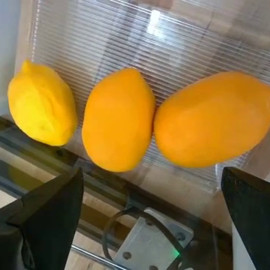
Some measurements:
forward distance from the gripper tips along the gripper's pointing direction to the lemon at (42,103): 81 mm
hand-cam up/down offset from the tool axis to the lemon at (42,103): Up: 17 mm
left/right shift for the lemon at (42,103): Left: 76 mm
